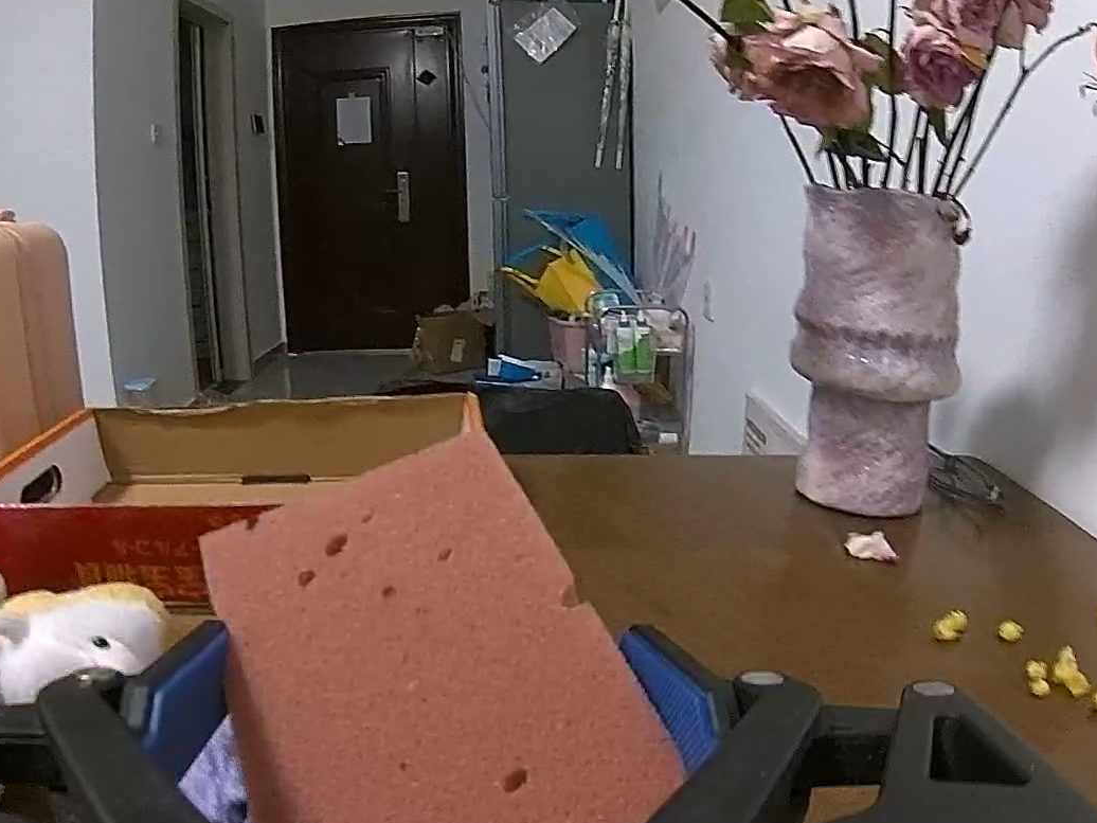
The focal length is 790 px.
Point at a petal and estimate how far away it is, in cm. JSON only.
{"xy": [867, 546], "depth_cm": 45.3}
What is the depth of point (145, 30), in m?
2.797
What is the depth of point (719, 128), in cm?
161.1
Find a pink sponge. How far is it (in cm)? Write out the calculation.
Position in the image: (429, 640)
Edges: (243, 772), (589, 606)
Size in the image = √((589 - 243)² + (772 - 606)²) = 384 px
True size ≈ 6.2 cm
Depth = focal length × true size / size in the image = 790 × 6.2 / 384 = 12.8 cm
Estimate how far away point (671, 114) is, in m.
2.063
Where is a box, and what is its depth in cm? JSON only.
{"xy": [176, 546], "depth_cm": 41.4}
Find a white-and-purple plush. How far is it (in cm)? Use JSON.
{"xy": [47, 640], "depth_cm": 26.2}
